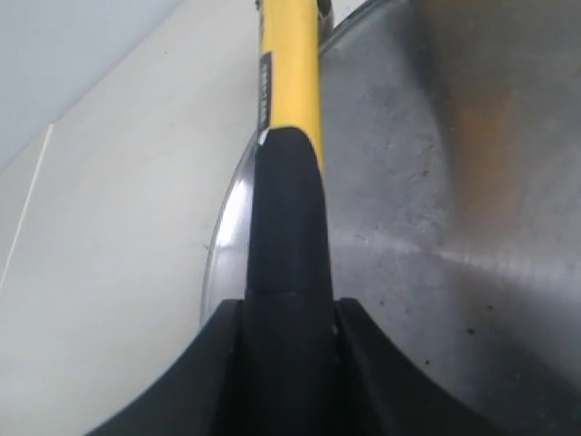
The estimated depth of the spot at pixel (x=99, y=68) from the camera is twenty-one inches.
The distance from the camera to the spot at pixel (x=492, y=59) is six inches.
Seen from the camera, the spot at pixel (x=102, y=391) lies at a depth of twelve inches.
